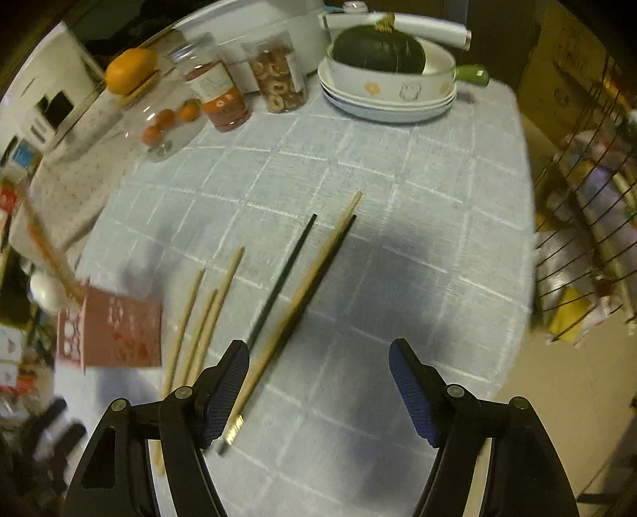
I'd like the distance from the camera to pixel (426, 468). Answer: I'd estimate 5.5 inches.
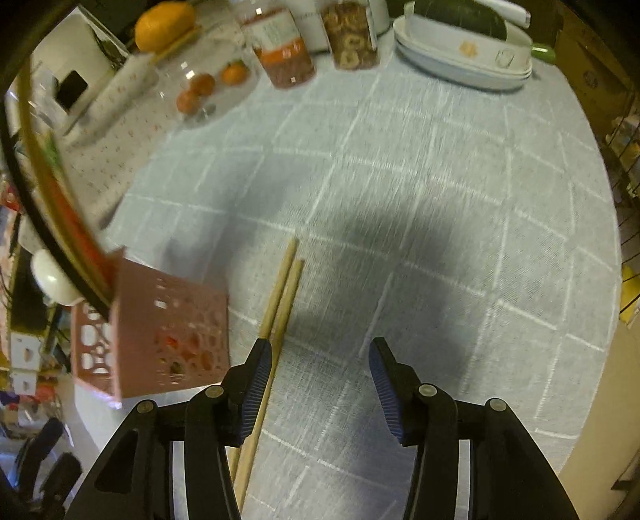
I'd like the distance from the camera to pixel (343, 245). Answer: I'd estimate 6.5 inches.
